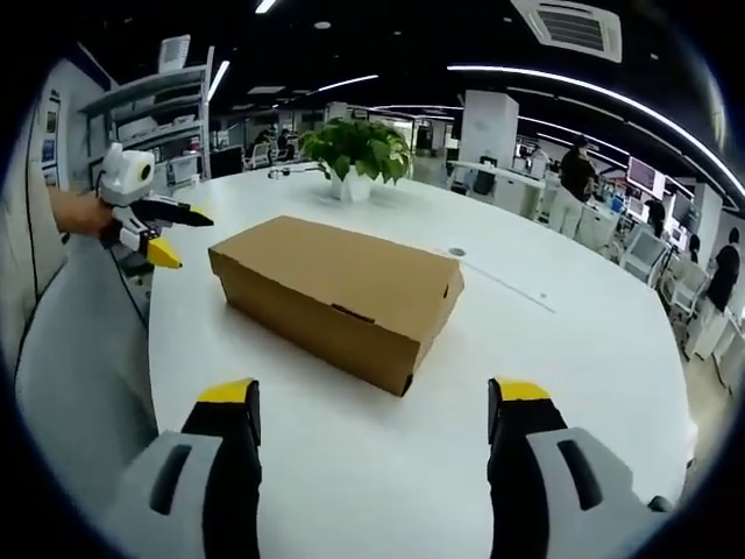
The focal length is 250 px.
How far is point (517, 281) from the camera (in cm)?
43.2
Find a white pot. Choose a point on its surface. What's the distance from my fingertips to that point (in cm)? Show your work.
Where the fingertips would meet: at (394, 375), depth: about 12.8 cm
White pot: at (353, 189), depth: about 78.2 cm
Ahead = object depth - fingertip depth = 78.2 - 12.8 = 65.4 cm
Right of the fingertips: about -7.9 cm
Down from the fingertips: about -34.2 cm
Distance = sqrt(ahead^2 + right^2 + down^2) = sqrt(65.4^2 + (-7.9)^2 + (-34.2)^2) = 74.2 cm
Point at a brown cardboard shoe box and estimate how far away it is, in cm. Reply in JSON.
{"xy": [366, 302], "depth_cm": 21.1}
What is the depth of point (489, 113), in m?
4.11
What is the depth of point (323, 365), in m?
0.26
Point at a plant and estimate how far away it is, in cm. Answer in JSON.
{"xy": [370, 146], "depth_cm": 67.0}
